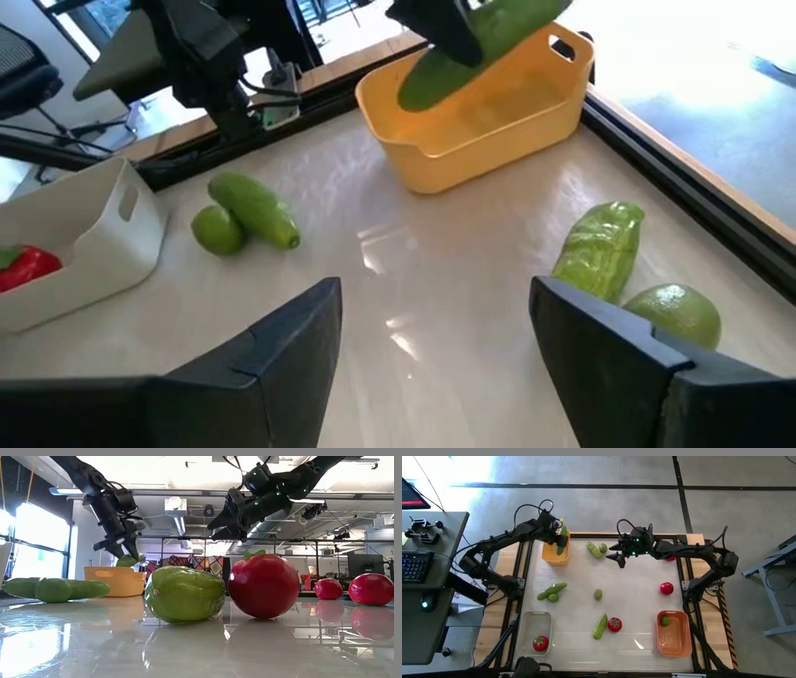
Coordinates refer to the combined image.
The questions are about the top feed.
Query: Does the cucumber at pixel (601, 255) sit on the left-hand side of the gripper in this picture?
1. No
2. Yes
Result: 1.
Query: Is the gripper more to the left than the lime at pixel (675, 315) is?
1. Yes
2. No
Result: 1.
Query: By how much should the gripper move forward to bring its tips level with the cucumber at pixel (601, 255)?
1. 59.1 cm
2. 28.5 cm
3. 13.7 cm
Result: 3.
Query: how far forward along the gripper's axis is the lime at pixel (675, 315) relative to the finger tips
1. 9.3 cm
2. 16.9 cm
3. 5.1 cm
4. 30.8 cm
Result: 1.
